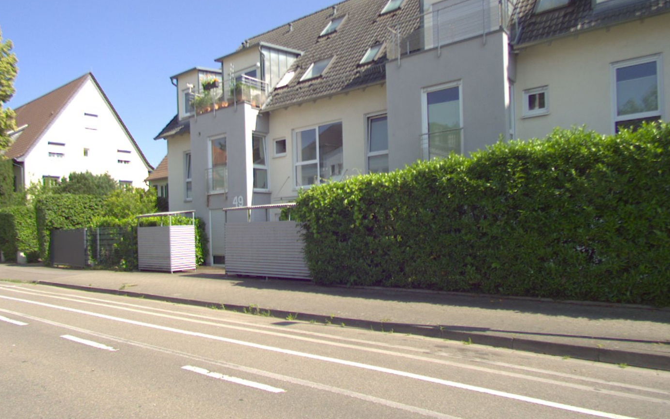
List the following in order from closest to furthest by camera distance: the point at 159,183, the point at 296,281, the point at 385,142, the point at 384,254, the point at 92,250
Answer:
the point at 384,254
the point at 296,281
the point at 385,142
the point at 92,250
the point at 159,183

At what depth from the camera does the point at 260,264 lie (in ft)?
43.4

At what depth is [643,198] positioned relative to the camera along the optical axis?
8.05m

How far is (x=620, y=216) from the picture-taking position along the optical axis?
26.9ft

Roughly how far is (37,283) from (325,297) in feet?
39.6

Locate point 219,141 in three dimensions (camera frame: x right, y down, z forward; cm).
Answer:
(-470, -270, 1931)

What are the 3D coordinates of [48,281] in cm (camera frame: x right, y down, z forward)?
(-1068, 259, 1694)

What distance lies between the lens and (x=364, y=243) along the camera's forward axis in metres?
10.9

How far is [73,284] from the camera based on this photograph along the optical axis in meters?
15.2

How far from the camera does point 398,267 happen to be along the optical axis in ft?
34.8

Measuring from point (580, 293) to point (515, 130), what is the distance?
6664mm

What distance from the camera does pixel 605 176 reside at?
8.27m

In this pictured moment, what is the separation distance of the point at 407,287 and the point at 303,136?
10593 millimetres

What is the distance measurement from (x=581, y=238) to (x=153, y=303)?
30.2 feet

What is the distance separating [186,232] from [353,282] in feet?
24.9

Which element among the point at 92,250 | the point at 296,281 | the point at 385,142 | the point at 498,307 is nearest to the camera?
the point at 498,307

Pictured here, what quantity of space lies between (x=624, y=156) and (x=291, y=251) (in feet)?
24.4

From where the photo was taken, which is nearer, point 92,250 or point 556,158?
point 556,158

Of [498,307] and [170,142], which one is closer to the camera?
[498,307]

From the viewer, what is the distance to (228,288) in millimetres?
12736

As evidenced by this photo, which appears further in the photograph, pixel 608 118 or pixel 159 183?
pixel 159 183

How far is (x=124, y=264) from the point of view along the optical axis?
1787 cm

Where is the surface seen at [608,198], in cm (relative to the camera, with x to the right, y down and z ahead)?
(447, -17, 844)
